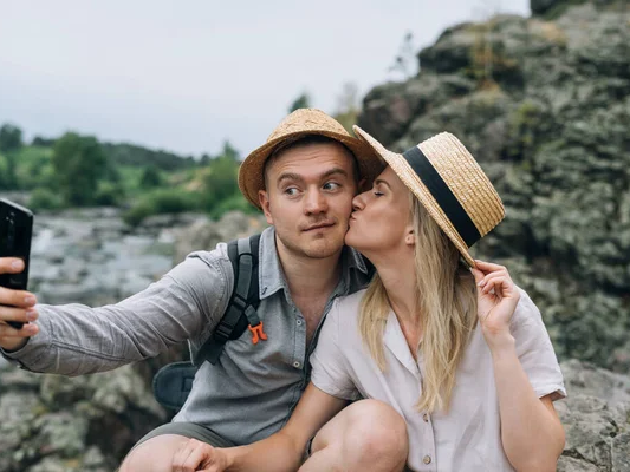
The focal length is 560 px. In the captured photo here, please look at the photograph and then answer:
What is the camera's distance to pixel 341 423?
2.89 metres

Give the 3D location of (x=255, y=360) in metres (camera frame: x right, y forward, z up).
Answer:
(-0.34, 3.24, -0.72)

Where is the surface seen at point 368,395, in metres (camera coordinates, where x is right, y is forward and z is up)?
(0.29, 3.04, -0.87)

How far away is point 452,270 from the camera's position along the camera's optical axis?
2931 millimetres

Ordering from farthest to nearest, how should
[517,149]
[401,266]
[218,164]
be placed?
[218,164] → [517,149] → [401,266]

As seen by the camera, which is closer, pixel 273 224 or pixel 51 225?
pixel 273 224

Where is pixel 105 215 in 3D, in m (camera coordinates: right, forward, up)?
(-14.10, 37.65, 1.39)

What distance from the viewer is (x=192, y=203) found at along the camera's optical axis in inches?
1627

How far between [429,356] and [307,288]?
3.00ft

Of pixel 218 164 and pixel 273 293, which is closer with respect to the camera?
pixel 273 293

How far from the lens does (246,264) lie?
3.24 meters

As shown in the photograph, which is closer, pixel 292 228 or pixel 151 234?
pixel 292 228

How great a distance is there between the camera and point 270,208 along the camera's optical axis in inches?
134

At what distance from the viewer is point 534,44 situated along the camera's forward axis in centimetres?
1628

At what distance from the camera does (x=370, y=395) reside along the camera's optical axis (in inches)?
119

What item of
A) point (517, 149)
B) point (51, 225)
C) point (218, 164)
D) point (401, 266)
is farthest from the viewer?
point (218, 164)

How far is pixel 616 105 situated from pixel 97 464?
11.1m

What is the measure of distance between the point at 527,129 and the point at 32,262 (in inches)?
778

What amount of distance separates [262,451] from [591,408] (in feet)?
8.02

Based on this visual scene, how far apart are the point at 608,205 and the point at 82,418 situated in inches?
356

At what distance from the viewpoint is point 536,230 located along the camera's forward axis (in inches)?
367

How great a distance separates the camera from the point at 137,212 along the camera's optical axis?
35177mm

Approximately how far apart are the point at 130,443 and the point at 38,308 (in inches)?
274
